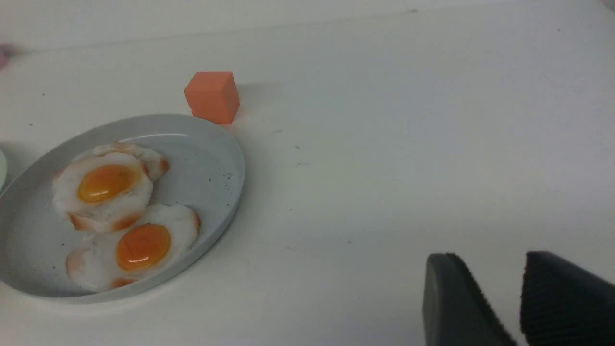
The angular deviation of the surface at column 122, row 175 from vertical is 77 deg.
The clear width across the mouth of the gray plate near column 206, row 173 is 6.9 inches.
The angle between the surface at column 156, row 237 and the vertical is 81 deg.
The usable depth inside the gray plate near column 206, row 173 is 0.6 inches.
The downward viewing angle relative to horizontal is 43 deg.
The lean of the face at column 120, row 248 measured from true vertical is 73 deg.
